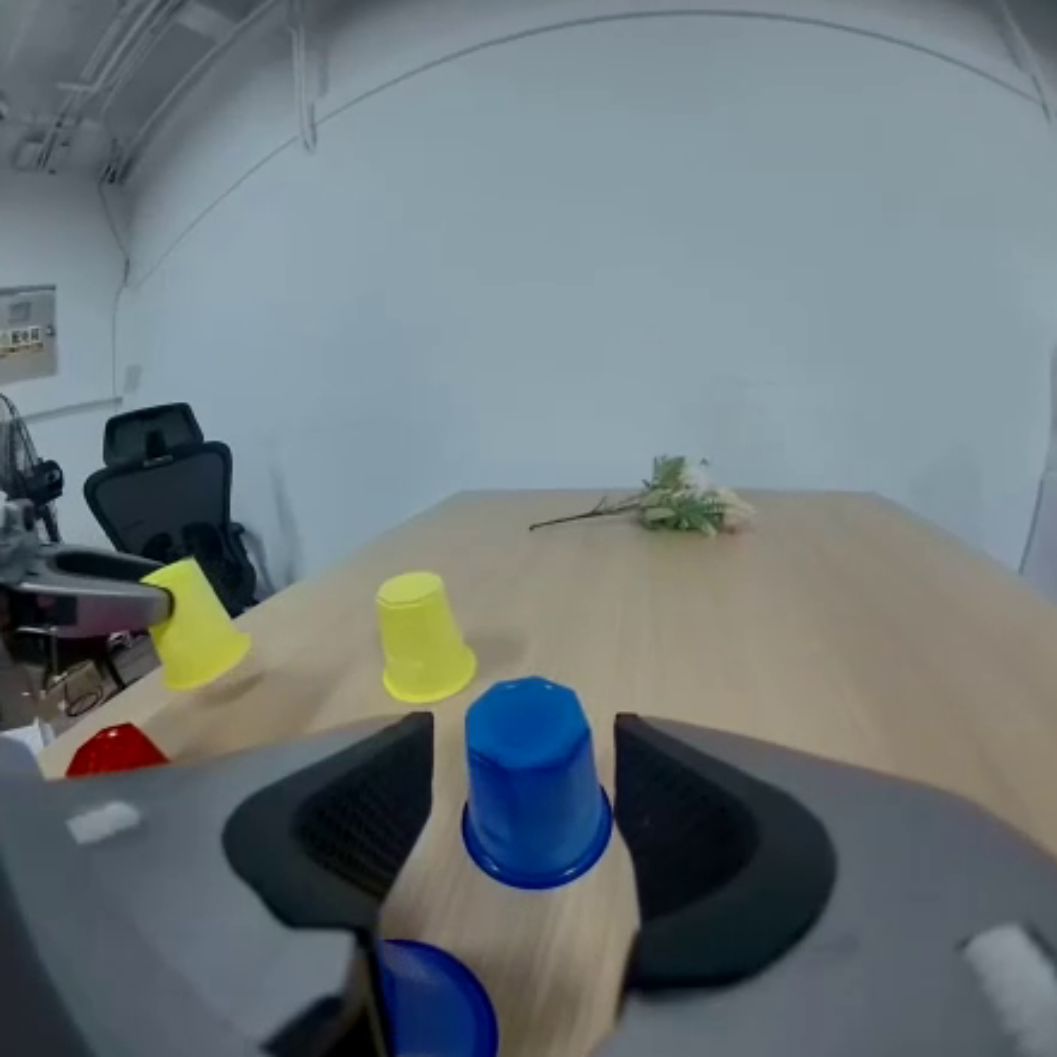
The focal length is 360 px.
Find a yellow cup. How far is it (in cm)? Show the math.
Pixel: (430, 662)
Endpoints: (382, 641), (459, 634)
Apparent span = sqrt((459 - 382)**2 + (641 - 634)**2) = 77 px
True span ~ 5.4 cm
Distance from the camera = focal length * true span / apparent span = 360 * 5.4 / 77 = 25.2 cm
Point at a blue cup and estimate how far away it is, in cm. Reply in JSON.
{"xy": [535, 811], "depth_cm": 11.2}
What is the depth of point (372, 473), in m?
1.13
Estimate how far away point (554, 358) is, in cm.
84.4
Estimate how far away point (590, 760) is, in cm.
12.4
